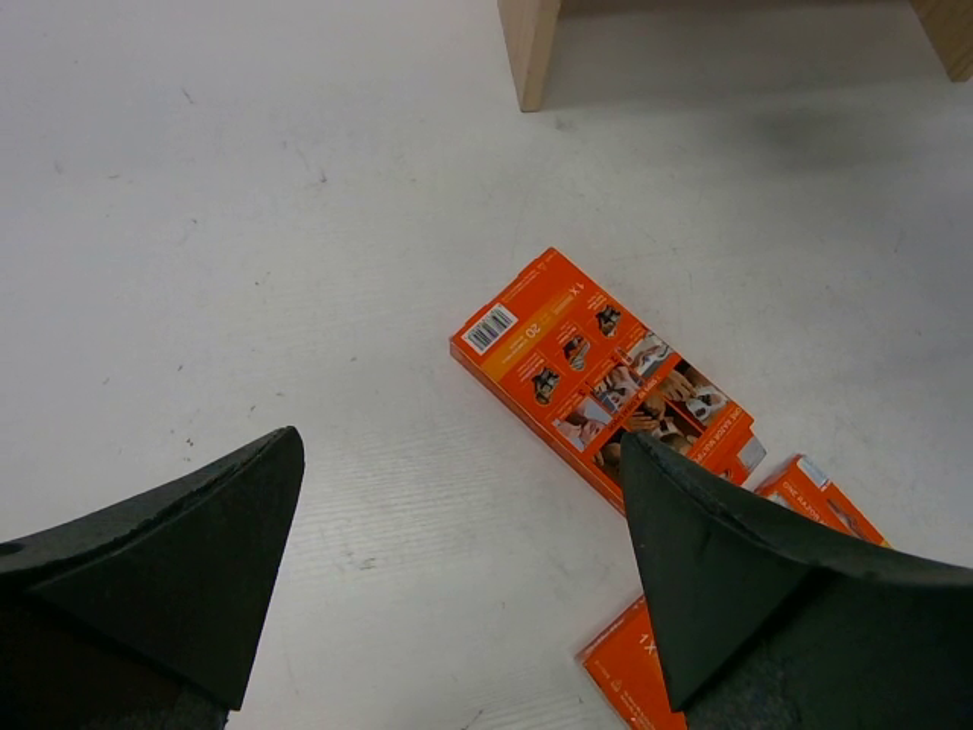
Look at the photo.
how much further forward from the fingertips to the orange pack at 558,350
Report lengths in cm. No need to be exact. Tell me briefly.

Around 17 cm forward.

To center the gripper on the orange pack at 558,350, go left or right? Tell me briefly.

It's right for the orange pack at 558,350.

